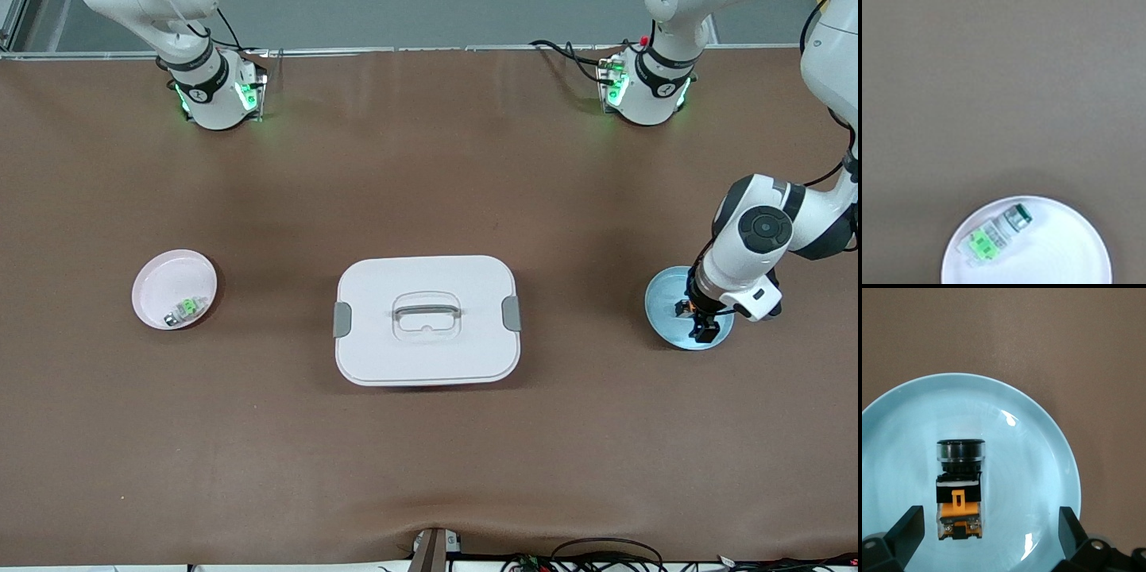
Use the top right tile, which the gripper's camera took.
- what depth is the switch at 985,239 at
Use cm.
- Estimated at 59.4 cm.
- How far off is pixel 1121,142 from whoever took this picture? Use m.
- 0.607 m, roughly.
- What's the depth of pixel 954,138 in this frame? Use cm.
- 62.4 cm.
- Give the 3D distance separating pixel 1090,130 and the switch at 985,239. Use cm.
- About 16.1 cm.
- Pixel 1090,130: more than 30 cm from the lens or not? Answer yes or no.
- yes
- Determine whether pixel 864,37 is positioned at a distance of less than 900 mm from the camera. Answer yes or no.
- yes
